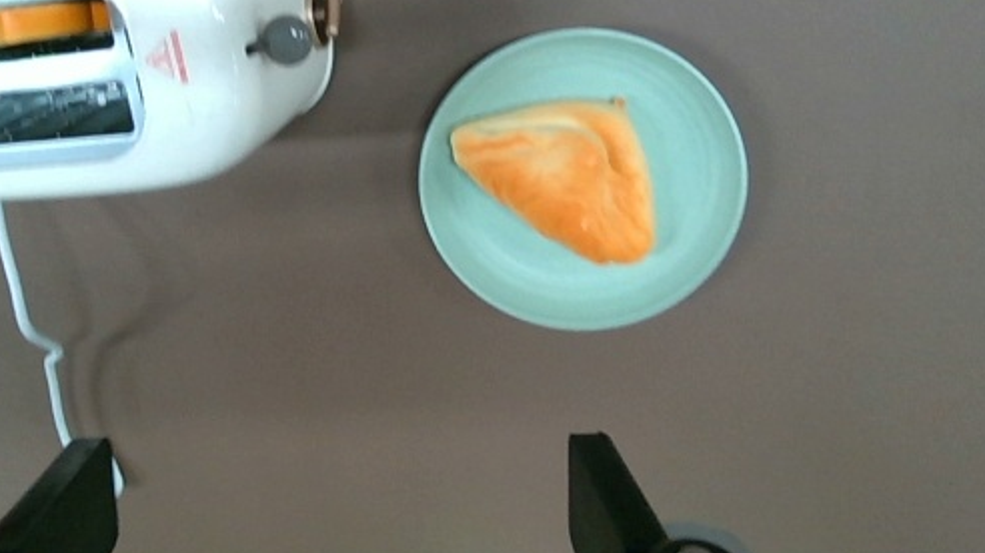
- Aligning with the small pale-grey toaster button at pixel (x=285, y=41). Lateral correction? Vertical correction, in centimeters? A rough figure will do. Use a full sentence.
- Aiming the tool tip at the small pale-grey toaster button at pixel (x=285, y=41) without moving forward requires 4 centimetres to the left and 8 centimetres up.
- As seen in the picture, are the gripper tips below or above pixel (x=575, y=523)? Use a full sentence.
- The gripper tips appear above pixel (x=575, y=523) in the picture.
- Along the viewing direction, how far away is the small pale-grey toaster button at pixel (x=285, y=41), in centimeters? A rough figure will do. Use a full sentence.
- The distance between the lens and the small pale-grey toaster button at pixel (x=285, y=41) is 36 centimetres.
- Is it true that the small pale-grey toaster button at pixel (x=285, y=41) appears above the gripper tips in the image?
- Yes.
